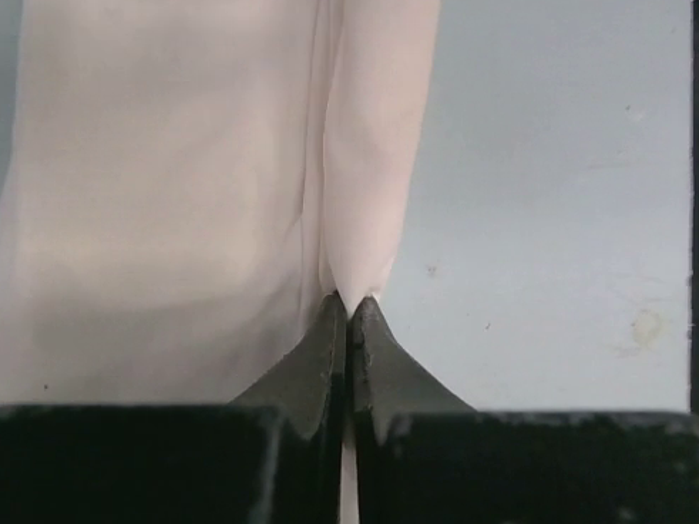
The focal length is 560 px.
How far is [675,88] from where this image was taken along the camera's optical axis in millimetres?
166

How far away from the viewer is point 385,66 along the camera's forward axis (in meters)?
0.145

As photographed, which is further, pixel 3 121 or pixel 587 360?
pixel 587 360

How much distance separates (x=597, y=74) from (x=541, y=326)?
0.253ft

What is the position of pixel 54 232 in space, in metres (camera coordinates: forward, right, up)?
(0.140, -0.074, 0.007)

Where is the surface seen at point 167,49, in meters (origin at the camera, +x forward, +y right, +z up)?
(0.139, -0.046, 0.054)

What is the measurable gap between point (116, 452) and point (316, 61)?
126mm

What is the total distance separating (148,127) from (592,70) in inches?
5.01

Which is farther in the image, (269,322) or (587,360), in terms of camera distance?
(587,360)

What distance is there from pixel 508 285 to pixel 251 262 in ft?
0.248

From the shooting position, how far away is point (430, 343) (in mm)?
162

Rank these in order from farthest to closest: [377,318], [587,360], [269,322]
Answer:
[587,360], [269,322], [377,318]

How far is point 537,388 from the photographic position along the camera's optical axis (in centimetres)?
16.9

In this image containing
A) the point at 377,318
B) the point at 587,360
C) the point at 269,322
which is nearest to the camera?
the point at 377,318

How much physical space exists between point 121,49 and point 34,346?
7.9 centimetres

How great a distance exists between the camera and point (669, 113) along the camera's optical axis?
0.548 ft

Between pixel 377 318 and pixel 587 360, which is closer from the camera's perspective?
pixel 377 318

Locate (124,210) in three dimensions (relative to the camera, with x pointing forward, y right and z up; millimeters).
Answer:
(142, -57, 13)

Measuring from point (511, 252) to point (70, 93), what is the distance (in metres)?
0.127

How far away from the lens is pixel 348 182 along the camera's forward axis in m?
0.146

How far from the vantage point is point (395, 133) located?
14.8 centimetres

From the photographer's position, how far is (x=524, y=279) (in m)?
0.165

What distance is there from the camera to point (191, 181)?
14.3 centimetres
